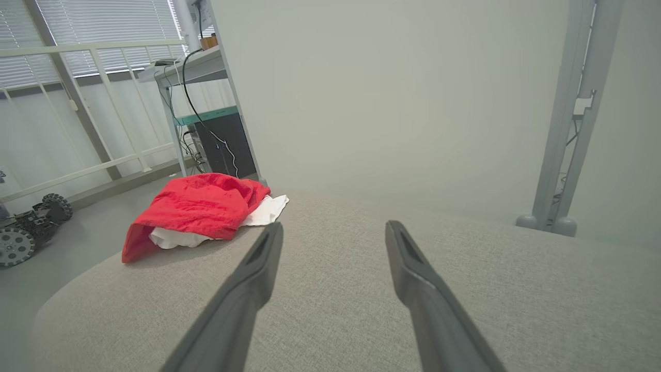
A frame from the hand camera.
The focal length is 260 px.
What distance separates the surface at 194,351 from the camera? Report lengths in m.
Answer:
Approximately 0.054m.
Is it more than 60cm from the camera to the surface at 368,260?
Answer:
No
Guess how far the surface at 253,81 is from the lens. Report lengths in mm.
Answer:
It's 917mm away.
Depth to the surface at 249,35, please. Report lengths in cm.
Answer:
Depth: 83.9cm.
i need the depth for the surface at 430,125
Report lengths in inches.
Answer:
Estimated at 24.2in.
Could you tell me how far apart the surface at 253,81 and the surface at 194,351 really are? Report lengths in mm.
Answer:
Best guess: 988mm.
